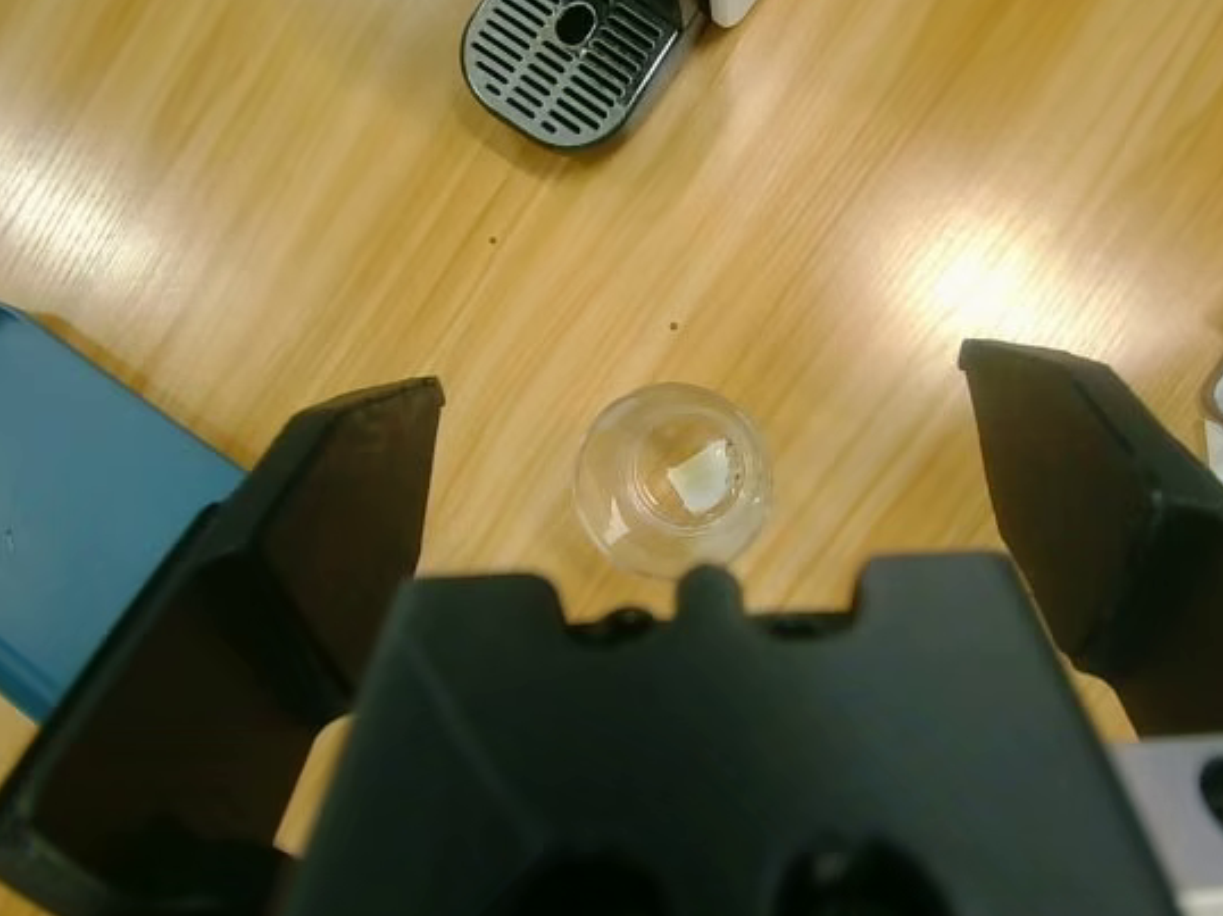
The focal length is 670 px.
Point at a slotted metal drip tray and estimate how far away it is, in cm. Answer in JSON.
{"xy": [564, 55], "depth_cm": 29.8}
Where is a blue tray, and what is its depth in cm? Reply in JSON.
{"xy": [85, 483], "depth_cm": 34.0}
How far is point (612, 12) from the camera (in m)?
0.296
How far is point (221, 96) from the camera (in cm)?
33.4
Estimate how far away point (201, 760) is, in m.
0.067
